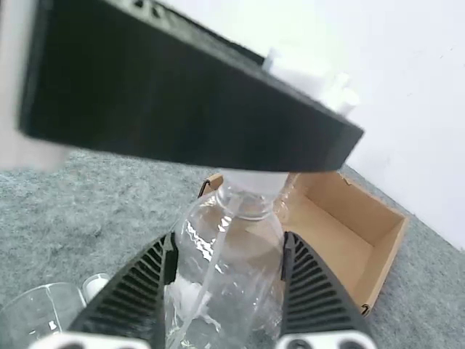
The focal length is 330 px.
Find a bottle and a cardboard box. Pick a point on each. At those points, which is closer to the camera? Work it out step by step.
Bottle: at (223, 298), depth ≈ 12.6 cm
Cardboard box: at (356, 233), depth ≈ 35.6 cm
Compare the depths: 12.6 < 35.6
Closer to the camera: bottle
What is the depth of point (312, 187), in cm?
36.5
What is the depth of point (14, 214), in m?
0.24
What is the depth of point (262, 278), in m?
0.12
